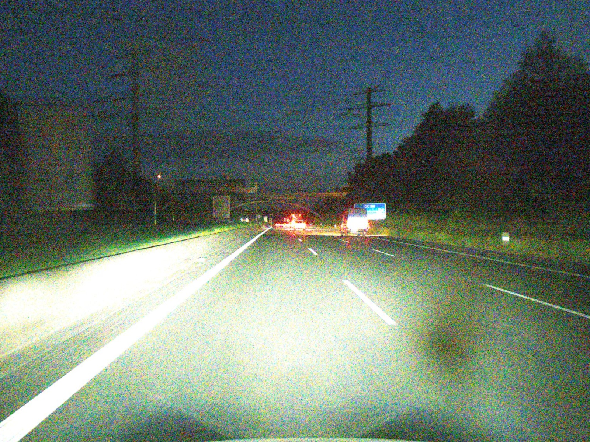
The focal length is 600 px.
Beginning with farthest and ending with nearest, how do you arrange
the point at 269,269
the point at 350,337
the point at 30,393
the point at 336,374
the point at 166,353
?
1. the point at 269,269
2. the point at 350,337
3. the point at 166,353
4. the point at 336,374
5. the point at 30,393

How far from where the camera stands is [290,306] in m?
10.5

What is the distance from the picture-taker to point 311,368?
6.19m

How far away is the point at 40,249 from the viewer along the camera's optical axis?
8.47 metres

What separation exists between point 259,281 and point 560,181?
2821cm

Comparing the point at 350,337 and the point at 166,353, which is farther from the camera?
the point at 350,337

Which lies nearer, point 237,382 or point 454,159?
point 237,382

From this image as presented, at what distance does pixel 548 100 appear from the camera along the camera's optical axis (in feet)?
141

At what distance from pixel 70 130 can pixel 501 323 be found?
9257mm

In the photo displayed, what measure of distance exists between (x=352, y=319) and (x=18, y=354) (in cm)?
475

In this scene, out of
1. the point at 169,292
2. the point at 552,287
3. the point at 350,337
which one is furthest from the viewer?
the point at 552,287

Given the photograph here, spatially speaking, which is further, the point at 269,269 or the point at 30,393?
the point at 269,269

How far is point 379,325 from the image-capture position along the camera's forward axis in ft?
28.5

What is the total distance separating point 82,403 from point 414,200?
73.6 m

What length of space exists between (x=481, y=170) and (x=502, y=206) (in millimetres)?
15008

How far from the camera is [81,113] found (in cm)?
1259

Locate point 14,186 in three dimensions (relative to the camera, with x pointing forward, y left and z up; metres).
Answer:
(53.69, 25.32, 3.02)

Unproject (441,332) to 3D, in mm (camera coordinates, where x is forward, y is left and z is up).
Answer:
(8294, -2041, -1476)

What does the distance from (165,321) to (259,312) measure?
5.35 ft

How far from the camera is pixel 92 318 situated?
29.7 feet

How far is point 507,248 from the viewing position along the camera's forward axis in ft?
104

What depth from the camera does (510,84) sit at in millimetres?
47889

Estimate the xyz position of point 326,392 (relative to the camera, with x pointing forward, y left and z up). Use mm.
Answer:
(5371, -283, -1471)
